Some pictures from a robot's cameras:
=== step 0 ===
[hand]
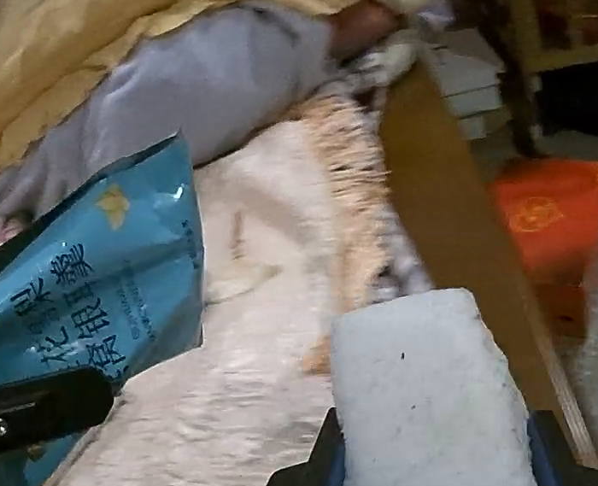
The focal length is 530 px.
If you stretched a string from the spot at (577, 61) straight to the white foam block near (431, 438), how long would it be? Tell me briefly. About 1054 millimetres apart.
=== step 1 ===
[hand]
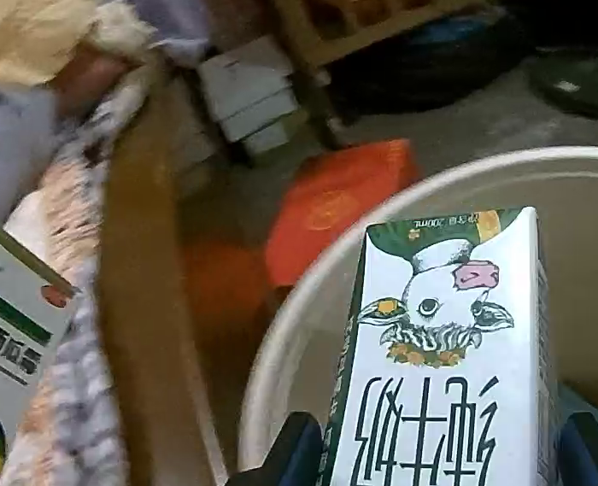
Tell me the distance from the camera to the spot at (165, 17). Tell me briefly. About 739 millimetres.
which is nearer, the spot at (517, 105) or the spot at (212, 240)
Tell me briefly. the spot at (212, 240)
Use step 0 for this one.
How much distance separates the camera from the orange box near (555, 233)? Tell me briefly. 734 millimetres from the camera.
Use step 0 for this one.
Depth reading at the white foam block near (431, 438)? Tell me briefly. Its depth is about 92 millimetres.
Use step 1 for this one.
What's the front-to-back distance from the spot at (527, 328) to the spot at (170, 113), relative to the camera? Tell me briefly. Estimated 456 millimetres.
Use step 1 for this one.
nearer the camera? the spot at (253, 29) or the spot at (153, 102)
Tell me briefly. Going with the spot at (153, 102).
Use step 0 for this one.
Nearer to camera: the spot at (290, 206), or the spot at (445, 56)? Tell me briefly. The spot at (290, 206), I think.
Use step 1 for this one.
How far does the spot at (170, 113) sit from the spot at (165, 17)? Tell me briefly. Around 279 millimetres, point to point.
